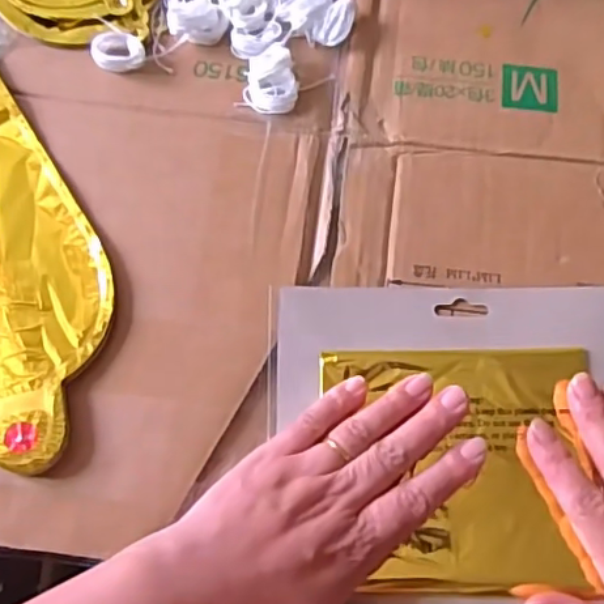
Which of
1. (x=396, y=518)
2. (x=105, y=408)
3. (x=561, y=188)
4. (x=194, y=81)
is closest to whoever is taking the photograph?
(x=396, y=518)

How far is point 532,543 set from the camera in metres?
0.34

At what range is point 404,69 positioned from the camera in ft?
1.47

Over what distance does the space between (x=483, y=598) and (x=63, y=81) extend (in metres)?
0.38

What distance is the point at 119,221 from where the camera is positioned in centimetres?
41.3

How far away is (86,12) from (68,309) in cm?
20.0

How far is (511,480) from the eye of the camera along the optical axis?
353mm

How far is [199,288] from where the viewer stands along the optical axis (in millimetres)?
397

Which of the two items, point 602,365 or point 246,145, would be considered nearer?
point 602,365

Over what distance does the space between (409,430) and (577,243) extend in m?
0.15

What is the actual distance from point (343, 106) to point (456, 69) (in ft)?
0.25

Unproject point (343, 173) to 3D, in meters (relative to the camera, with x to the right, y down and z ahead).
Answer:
(0.024, -0.074, 0.422)

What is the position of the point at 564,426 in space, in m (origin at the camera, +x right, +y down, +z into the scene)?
(0.133, 0.063, 0.365)

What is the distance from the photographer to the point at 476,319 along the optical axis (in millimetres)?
385

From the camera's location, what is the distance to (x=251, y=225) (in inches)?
16.24

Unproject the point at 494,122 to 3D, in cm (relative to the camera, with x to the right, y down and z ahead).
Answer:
(11.4, -10.6, 43.0)

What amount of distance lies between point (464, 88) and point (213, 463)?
265mm

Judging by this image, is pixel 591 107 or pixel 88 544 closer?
pixel 88 544

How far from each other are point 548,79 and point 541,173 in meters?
0.07

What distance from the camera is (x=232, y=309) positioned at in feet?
1.28

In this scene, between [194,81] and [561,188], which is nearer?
[561,188]

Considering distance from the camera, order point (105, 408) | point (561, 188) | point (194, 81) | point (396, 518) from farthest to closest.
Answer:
point (194, 81)
point (561, 188)
point (105, 408)
point (396, 518)

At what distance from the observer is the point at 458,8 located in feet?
1.54
